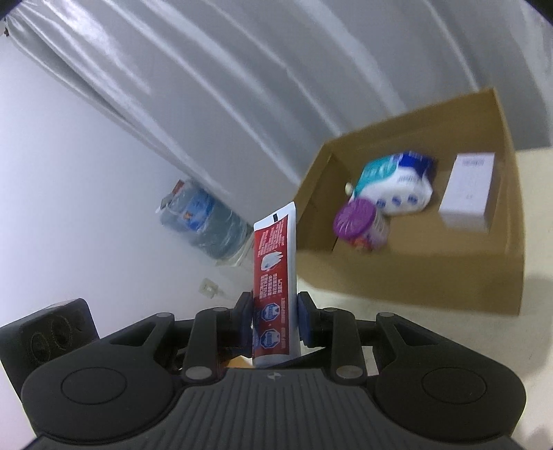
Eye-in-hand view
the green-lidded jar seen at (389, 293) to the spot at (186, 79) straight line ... Not in view
pixel of the small white box ... (470, 187)
purple-lidded jar pixel ... (359, 222)
